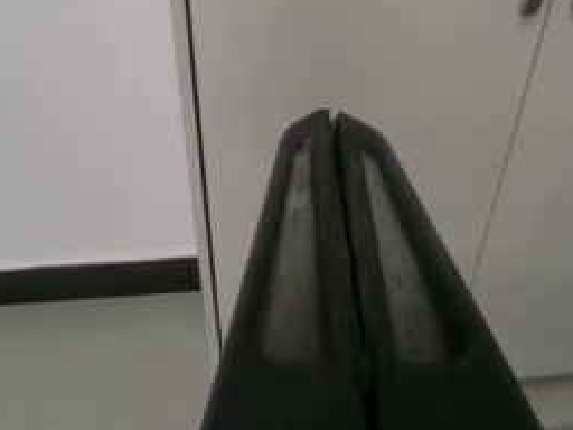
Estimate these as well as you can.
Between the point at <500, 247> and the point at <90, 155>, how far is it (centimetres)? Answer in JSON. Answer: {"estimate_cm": 56.4}
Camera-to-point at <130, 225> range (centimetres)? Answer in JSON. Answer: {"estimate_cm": 112.1}
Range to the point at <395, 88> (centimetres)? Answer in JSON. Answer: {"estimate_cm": 60.1}
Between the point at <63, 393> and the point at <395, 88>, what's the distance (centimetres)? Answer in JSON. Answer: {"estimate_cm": 75.9}
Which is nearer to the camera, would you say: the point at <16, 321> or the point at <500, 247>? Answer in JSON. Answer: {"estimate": "point at <500, 247>"}
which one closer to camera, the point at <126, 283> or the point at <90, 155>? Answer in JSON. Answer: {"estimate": "point at <90, 155>"}
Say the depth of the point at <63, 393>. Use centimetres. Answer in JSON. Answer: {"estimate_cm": 110.9}
